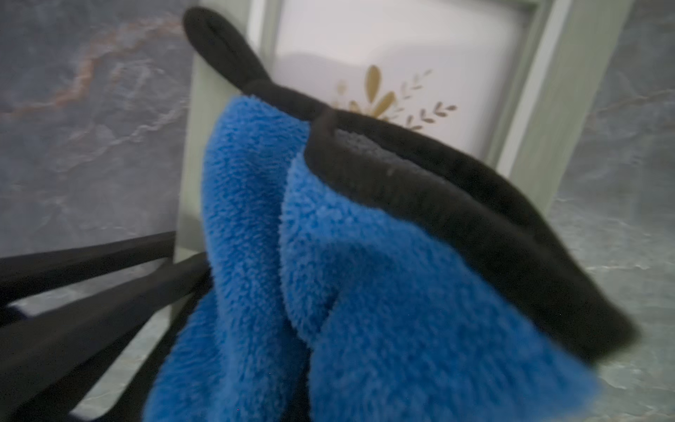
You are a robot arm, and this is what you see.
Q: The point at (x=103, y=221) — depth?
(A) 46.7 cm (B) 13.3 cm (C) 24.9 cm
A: (B) 13.3 cm
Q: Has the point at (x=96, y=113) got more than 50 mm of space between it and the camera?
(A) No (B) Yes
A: (B) Yes
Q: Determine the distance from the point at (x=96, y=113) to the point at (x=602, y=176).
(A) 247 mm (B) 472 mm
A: (A) 247 mm
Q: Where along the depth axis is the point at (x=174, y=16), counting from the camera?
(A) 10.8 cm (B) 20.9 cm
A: (A) 10.8 cm
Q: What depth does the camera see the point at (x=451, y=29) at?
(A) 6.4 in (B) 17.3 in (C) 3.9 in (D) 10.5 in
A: (C) 3.9 in
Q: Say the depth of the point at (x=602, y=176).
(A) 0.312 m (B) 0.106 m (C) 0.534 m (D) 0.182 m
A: (B) 0.106 m
